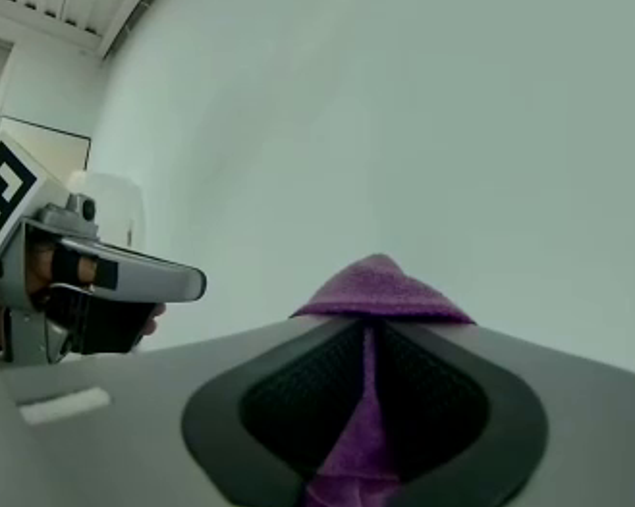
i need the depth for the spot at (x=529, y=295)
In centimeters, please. 26cm.
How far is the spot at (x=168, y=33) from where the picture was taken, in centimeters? 113cm.
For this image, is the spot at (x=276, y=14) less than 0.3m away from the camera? No.
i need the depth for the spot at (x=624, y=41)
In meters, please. 0.14m.
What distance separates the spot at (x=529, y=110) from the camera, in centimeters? 24cm.
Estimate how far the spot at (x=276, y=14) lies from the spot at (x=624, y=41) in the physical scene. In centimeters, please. 69cm.
